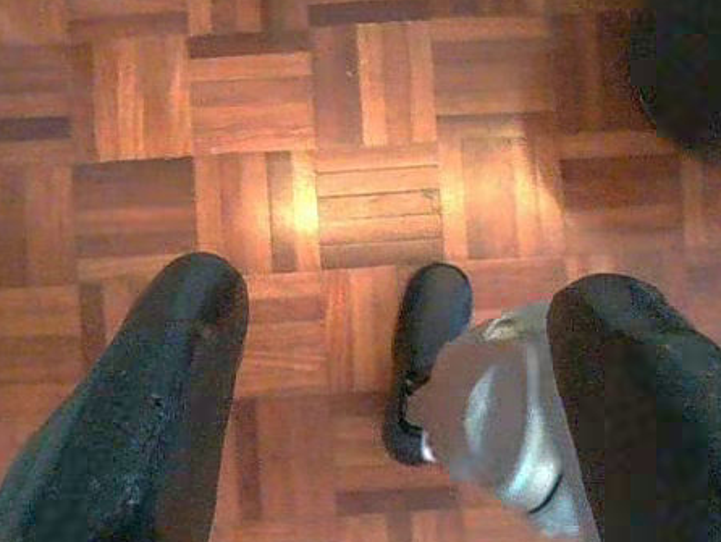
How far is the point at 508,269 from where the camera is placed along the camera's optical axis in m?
0.653

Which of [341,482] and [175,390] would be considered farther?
[341,482]

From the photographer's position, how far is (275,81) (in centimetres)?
64.4

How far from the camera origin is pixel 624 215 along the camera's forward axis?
65.7 centimetres

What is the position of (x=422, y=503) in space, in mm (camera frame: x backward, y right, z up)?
(-649, 61, -234)

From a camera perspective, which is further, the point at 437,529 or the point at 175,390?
the point at 437,529

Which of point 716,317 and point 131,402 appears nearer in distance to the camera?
point 131,402

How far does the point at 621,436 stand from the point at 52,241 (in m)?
0.652

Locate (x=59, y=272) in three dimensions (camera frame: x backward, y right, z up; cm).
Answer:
(-63.3, -30.0, -0.2)

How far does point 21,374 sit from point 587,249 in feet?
1.893

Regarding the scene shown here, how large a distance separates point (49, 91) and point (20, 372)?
28.1 centimetres

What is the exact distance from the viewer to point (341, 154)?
0.648 meters

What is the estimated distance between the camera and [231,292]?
0.093 meters

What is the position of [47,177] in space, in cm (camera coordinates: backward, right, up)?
(-63.4, -31.3, 9.3)

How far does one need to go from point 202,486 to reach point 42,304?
0.630 meters

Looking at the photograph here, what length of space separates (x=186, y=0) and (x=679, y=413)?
2.198 ft

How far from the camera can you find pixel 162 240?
0.639m

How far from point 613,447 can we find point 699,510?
0.70 inches

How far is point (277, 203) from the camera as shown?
0.645 meters

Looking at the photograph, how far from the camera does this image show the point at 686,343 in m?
0.077

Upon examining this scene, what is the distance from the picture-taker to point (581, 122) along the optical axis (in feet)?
2.154
